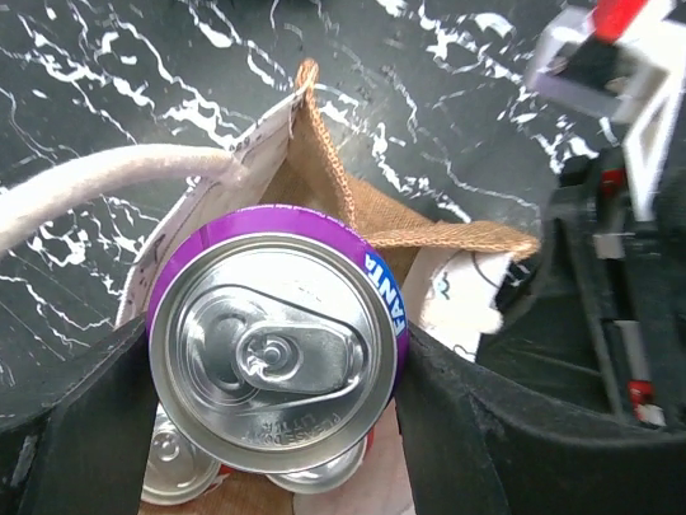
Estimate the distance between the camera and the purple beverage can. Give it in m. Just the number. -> 0.110
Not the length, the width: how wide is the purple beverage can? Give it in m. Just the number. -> 0.059
